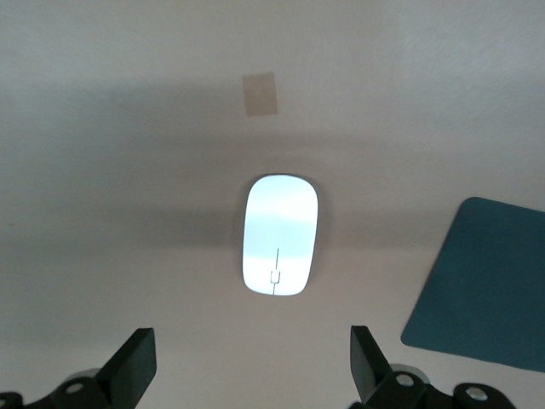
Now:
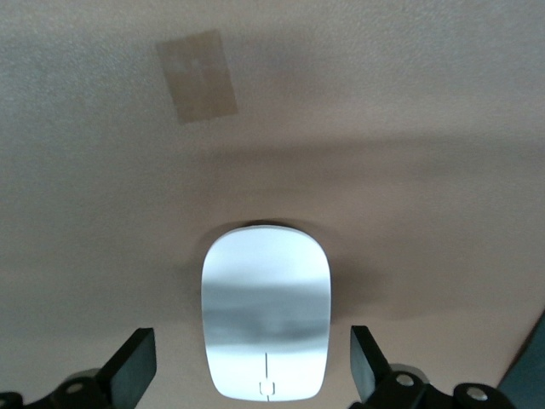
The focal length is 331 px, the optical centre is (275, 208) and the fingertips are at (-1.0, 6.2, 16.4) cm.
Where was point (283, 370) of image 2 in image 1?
[284, 267]
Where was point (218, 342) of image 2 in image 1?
[250, 249]
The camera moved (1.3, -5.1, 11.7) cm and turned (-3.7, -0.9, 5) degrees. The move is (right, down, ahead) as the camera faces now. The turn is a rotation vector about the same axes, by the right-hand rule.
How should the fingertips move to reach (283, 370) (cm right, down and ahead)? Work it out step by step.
In image 1: (284, 267)
Lens distortion: small
Corrected for the turn = (284, 267) rotated by (3.7, 0.9, -5) degrees = (293, 244)
Disparity in y = 244 − 370 = -126 px
Pixels from centre = 244 − 208 = 36 px
Depth = (focal length × move down − pixels from centre × move ahead) ÷ disparity = (331 × (-5.1) − 36 × 11.7) ÷ (-126) = (-1688.1 − 421.2) ÷ (-126) = -2109.3 ÷ (-126) = 16.7 cm
Right of the camera = (x − centre x) × depth ÷ focal length = (283 − 275) × 16.7 ÷ 331 = 0.4 cm
Down from the camera = (y − centre y) × depth ÷ focal length = (370 − 208) × 16.7 ÷ 331 = 8.2 cm
Offset = (right, down, depth) − fingertips = (0.4, 8.2, 16.7) − (-1.0, 6.2, 16.4) = (1.4, 2.0, 0.3) cm
Would the fingertips close on that exact spot? no
